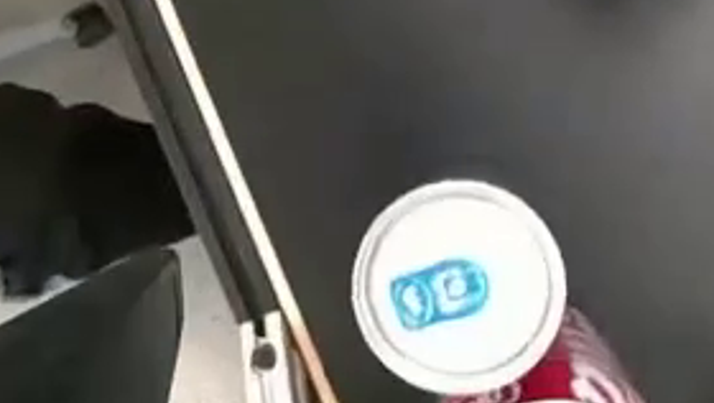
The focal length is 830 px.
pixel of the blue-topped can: (457, 292)
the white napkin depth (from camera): no white napkin in this image
